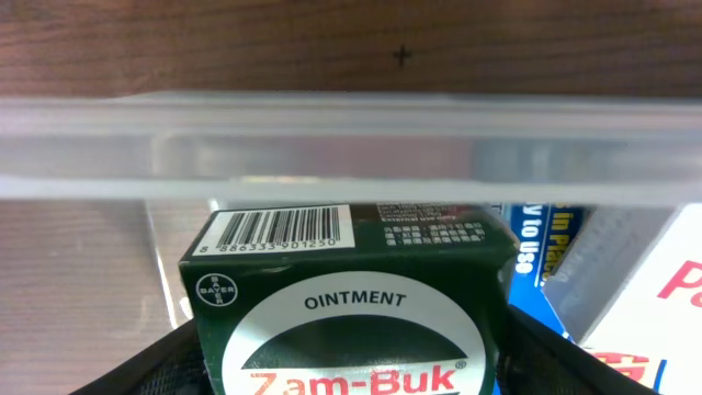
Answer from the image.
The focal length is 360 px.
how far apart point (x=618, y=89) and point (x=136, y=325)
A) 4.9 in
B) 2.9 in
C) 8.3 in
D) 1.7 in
C
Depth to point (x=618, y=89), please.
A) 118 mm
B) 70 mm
A
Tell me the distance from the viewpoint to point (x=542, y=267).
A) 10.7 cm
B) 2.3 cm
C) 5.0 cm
A
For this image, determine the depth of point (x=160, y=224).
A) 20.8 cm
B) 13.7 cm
B
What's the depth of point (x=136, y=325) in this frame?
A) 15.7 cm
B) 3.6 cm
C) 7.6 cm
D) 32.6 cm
A
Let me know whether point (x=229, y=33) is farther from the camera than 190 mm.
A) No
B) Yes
A
